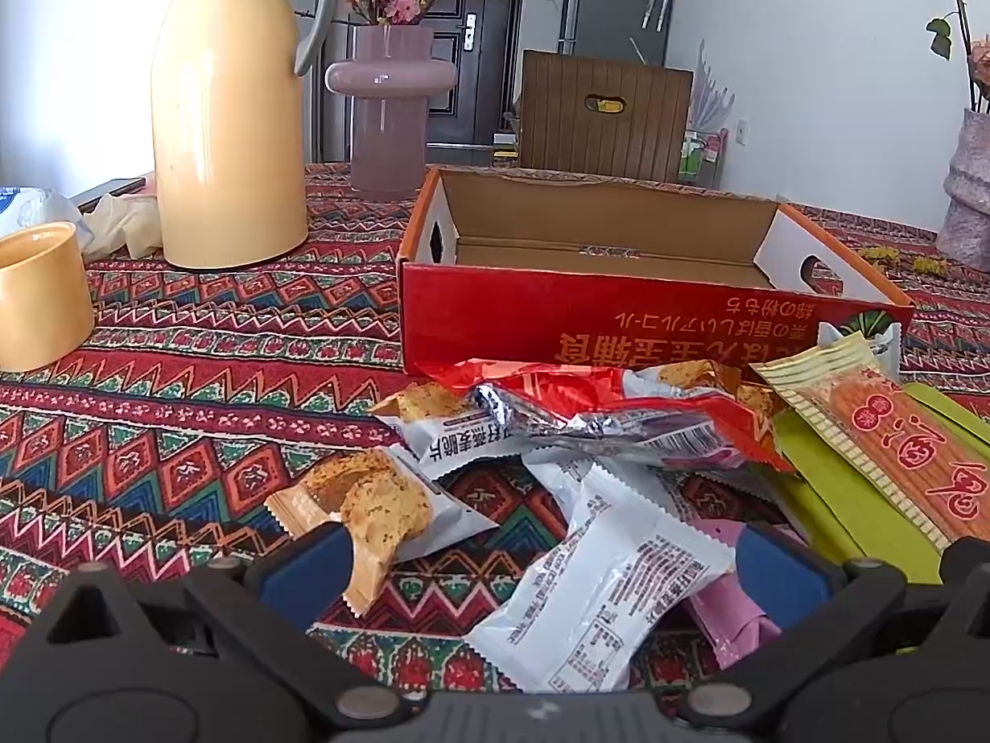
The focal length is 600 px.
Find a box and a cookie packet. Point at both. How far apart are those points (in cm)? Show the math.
Box: pixel (534, 294), depth ≈ 31.4 cm
Cookie packet: pixel (399, 516), depth ≈ 20.8 cm
Gap in the image plane ≈ 10.5 cm
Depth gap = 31.4 - 20.8 = 10.6 cm
Total distance = sqrt(gap in the image plane^2 + depth gap^2) = sqrt(10.5^2 + 10.6^2) = 14.9 cm
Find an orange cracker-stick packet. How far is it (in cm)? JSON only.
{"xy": [940, 483], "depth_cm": 23.1}
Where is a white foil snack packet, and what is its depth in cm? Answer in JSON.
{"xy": [587, 603], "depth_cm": 18.4}
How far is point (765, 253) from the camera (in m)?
0.542
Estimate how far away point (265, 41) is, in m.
0.377
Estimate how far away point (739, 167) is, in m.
1.998
